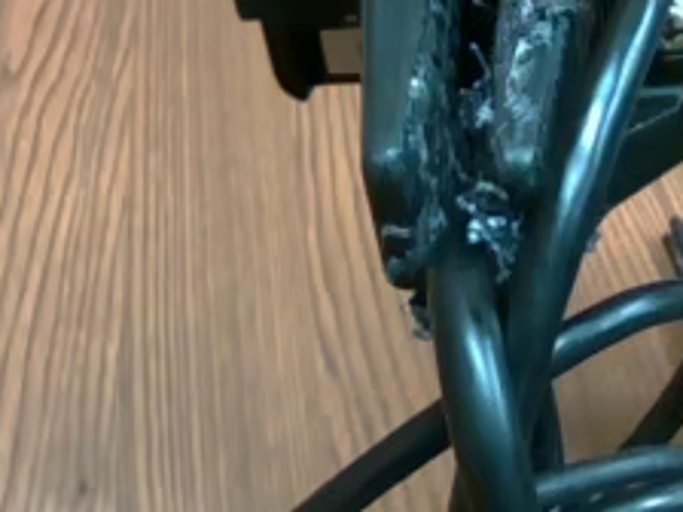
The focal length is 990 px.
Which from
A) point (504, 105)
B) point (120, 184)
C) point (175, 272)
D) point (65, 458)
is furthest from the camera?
point (120, 184)

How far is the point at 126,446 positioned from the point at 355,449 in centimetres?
9.9

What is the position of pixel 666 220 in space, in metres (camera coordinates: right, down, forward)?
(0.194, -0.021, 0.572)

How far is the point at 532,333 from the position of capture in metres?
0.086

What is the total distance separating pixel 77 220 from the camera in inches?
21.24

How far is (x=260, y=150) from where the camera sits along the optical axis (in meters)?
0.586

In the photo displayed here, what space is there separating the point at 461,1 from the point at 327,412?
0.388 m

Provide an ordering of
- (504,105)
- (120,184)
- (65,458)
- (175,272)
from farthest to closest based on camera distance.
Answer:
(120,184)
(175,272)
(65,458)
(504,105)

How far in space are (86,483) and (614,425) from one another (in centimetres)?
24.0

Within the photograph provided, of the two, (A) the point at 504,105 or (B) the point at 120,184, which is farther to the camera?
(B) the point at 120,184

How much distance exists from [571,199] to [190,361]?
1.356ft

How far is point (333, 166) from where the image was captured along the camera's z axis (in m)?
0.581

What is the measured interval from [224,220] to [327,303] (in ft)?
0.253

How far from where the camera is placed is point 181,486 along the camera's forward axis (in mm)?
441

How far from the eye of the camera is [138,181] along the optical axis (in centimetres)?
56.2

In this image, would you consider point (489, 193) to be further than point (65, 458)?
No

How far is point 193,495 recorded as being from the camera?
43.7 cm

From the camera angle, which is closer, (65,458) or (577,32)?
(577,32)

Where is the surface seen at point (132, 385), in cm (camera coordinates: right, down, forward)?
(-9.2, 5.9, 47.3)

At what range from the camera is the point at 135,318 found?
49.9 centimetres

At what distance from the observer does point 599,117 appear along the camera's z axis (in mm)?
86

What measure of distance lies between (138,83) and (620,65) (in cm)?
55.5

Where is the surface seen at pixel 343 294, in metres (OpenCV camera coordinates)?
(0.003, 0.019, 0.517)
